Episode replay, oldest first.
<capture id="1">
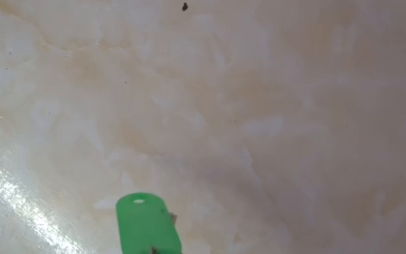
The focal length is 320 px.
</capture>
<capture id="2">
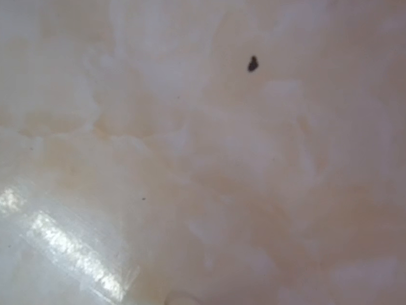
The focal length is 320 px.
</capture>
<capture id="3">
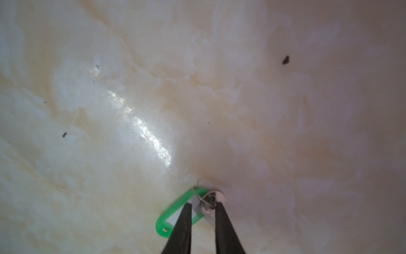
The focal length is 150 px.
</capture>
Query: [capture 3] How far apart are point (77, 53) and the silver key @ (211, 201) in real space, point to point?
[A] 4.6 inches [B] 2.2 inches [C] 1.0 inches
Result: [A]
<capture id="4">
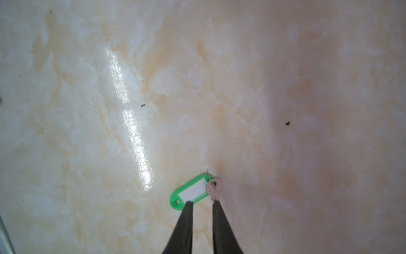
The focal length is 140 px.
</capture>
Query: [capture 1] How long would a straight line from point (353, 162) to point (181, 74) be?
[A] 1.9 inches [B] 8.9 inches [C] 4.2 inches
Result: [C]
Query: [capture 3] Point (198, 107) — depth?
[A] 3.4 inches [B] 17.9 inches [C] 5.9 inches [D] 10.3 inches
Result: [A]
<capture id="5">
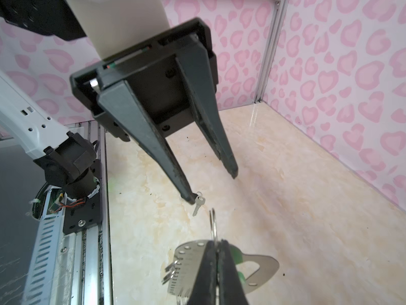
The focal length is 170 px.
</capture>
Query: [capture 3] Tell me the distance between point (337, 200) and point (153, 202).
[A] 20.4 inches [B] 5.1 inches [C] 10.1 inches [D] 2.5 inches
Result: [B]
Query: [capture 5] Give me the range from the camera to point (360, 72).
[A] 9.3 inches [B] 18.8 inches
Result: [B]
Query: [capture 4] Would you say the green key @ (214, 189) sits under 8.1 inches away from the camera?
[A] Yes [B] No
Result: [A]
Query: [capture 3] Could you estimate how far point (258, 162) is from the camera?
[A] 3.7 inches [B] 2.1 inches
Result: [A]
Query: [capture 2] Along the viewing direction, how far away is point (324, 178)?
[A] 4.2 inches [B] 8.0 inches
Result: [A]
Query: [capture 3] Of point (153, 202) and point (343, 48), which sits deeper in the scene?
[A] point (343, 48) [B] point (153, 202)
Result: [B]
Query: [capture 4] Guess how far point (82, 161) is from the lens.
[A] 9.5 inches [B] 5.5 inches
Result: [B]
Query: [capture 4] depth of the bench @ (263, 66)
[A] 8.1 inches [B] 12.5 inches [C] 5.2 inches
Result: [C]
